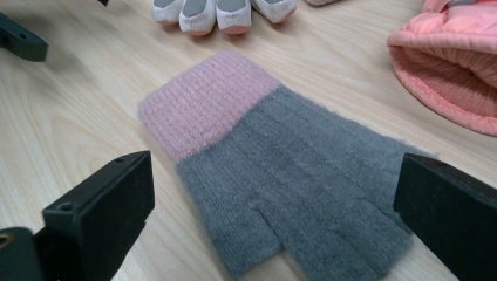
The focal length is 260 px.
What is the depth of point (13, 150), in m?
0.164
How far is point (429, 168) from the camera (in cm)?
7.5
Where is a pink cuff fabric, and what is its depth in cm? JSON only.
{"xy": [190, 112], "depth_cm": 16.3}
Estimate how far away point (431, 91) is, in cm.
16.0
